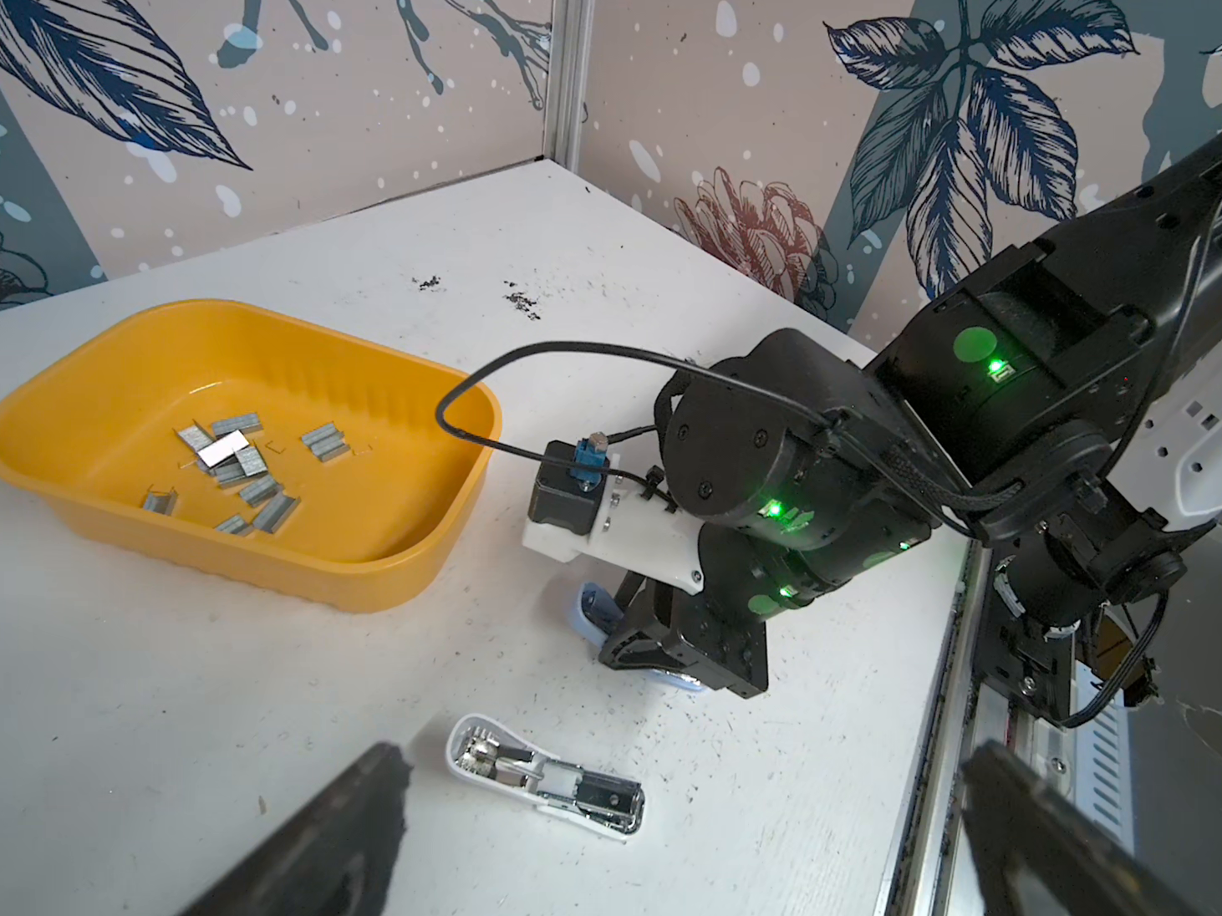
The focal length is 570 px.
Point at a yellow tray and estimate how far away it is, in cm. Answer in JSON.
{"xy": [198, 361], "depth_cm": 40.1}
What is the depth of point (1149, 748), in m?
0.421
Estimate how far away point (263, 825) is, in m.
0.268
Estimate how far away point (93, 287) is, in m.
0.456
